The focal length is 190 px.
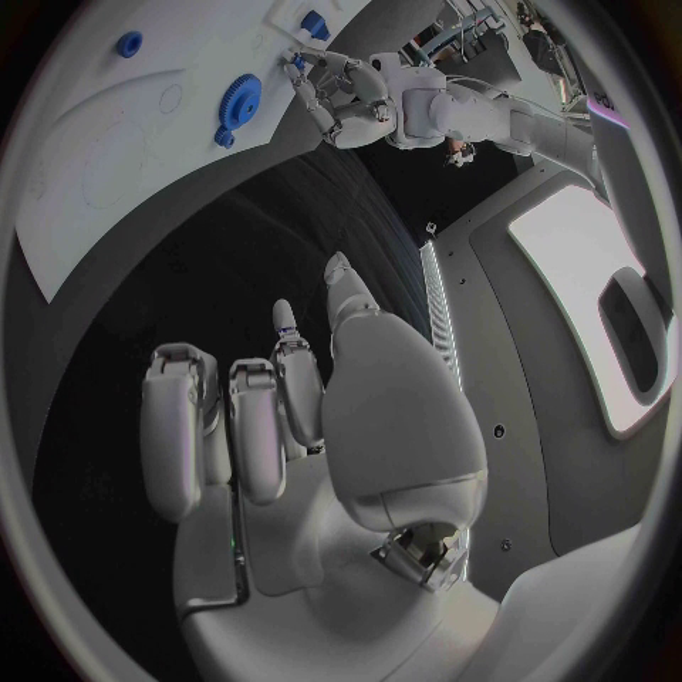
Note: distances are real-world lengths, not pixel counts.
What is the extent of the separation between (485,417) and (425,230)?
2.290m

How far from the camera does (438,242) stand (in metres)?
2.495

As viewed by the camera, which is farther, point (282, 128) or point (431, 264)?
point (431, 264)

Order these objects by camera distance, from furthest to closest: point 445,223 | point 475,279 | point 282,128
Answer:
point 445,223 → point 475,279 → point 282,128

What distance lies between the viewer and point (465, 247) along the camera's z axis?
2.018 m

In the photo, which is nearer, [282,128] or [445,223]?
[282,128]

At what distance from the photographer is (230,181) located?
0.934 ft

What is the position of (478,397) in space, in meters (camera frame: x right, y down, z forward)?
(1.202, 0.388, 1.320)

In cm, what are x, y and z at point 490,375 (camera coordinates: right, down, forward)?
(131.0, 24.4, 128.8)

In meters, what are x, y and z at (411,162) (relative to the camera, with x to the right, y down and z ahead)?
(0.977, -1.823, 1.947)

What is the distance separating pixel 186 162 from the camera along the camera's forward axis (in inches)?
5.76

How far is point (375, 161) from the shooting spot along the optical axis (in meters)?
2.011

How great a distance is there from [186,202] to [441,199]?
2979mm

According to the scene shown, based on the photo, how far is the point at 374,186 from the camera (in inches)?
79.17

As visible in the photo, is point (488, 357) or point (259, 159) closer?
point (259, 159)

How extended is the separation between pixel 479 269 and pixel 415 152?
1.386 meters

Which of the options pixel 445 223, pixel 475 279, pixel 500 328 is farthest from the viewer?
pixel 445 223

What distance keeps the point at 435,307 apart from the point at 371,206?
3.916 ft

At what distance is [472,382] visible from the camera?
1.407m

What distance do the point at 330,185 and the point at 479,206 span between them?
7.518 ft

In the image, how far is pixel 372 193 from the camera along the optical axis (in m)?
1.888

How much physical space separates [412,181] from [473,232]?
38.46 inches

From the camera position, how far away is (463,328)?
1683 mm
